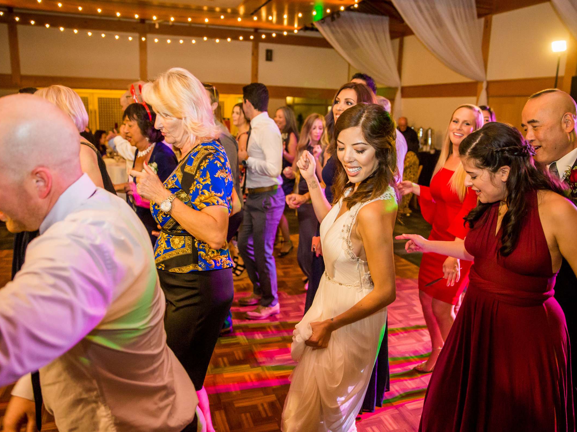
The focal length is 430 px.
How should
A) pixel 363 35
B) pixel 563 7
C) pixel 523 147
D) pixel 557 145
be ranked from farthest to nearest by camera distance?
pixel 363 35 > pixel 563 7 > pixel 557 145 > pixel 523 147

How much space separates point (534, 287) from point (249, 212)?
242 centimetres

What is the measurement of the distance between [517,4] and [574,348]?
23.1 feet

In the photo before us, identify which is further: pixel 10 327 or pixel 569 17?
pixel 569 17

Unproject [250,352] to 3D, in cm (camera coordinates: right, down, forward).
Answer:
(-26, 95, 297)

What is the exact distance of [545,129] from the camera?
6.38 ft

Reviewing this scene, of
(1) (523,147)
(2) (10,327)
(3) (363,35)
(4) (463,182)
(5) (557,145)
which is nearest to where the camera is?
(2) (10,327)

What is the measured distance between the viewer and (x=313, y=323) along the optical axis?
1.60 metres

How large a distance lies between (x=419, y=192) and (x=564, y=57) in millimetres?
5271

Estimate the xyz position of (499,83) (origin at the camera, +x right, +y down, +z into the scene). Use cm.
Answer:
(372, -234, 747)

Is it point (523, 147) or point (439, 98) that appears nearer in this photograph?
point (523, 147)

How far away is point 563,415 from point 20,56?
34.8 ft

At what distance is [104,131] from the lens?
8516 mm

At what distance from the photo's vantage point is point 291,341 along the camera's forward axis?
3256 mm

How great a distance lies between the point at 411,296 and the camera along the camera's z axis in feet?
13.1

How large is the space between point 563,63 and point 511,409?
665cm

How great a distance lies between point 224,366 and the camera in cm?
280

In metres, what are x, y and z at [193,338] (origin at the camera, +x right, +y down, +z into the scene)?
(-0.37, 0.48, 1.69)

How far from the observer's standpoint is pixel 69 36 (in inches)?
354

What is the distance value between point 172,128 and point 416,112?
891 cm

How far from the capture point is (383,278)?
150 centimetres

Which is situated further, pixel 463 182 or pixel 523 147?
pixel 463 182

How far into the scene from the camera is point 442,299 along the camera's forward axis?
262 centimetres
